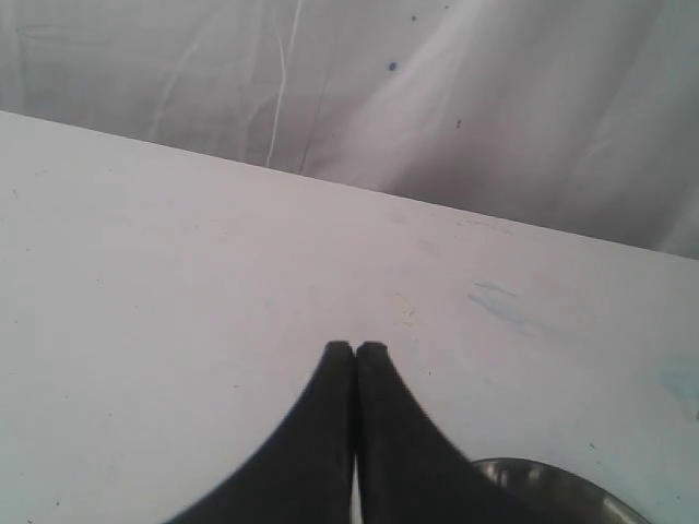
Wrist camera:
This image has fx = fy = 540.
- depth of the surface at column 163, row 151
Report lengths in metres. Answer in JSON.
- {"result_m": 0.649}
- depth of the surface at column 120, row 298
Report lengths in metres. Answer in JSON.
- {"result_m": 0.429}
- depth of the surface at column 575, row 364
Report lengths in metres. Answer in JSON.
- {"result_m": 0.529}
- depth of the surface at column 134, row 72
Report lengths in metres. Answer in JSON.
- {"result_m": 0.690}
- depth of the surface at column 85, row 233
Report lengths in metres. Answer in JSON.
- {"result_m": 0.481}
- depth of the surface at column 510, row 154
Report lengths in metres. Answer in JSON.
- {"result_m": 0.774}
